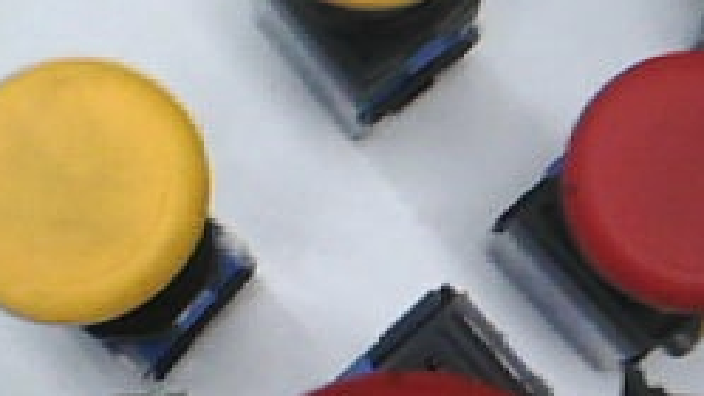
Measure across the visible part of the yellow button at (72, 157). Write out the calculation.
Actual size ≈ 3.7 cm
Edge pixels: (72, 60), (72, 321)
Size in pixels = 321 − 60 = 261 px
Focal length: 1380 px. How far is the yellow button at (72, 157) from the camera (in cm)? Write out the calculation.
Distance from the camera = focal length × actual size / size in pixels = 1380 × 3.7 / 261 = 19.6 cm
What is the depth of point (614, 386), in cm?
26.9
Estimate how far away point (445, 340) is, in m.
0.21
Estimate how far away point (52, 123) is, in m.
0.20
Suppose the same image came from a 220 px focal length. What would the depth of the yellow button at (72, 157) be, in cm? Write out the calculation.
Distance from the camera = focal length × actual size / size in pixels = 220 × 3.7 / 261 = 3.1 cm
